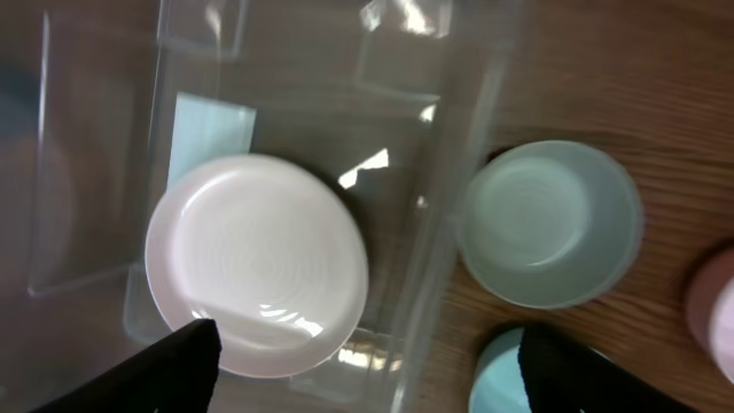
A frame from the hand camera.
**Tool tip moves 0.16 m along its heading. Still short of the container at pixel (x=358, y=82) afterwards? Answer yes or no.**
Yes

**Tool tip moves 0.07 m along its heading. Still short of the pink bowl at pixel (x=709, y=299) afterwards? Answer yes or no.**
Yes

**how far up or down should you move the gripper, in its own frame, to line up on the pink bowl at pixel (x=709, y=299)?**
Down: 0.116 m

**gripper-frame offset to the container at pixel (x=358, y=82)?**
Left: 0.006 m / up: 0.037 m / forward: 0.240 m

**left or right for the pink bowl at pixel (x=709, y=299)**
right

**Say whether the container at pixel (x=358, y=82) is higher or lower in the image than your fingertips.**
Higher

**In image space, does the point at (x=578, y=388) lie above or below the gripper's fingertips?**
Below

